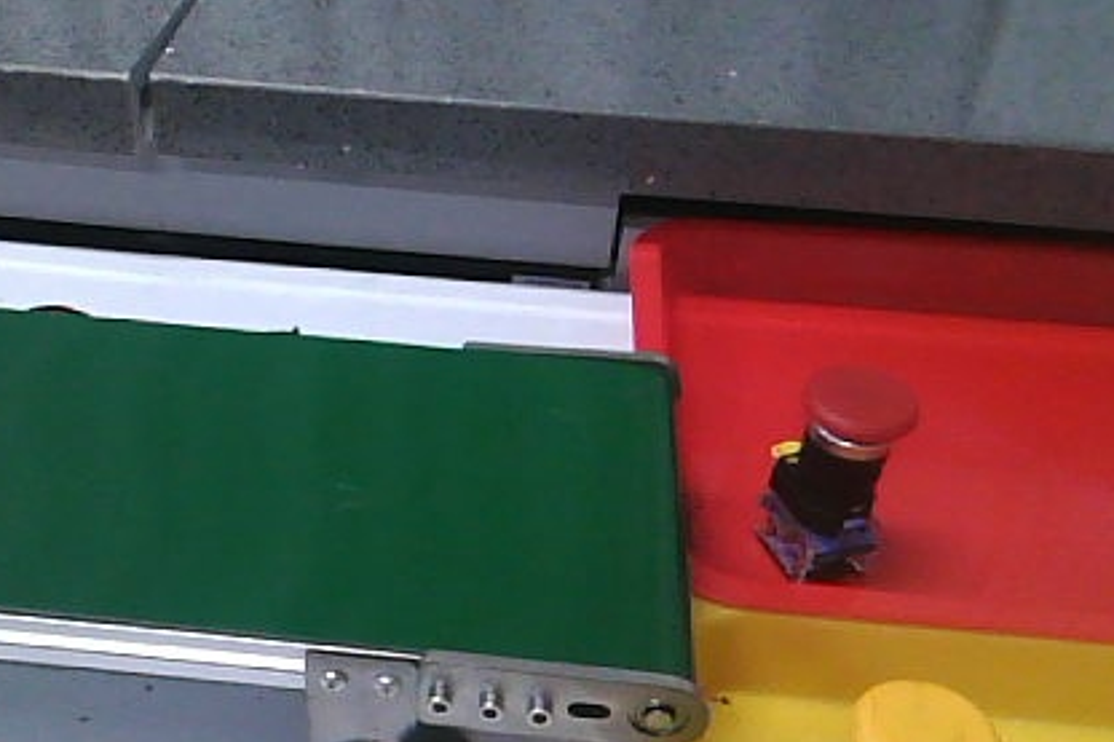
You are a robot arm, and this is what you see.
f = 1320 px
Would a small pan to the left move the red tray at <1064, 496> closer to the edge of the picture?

yes

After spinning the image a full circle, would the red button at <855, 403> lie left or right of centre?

right

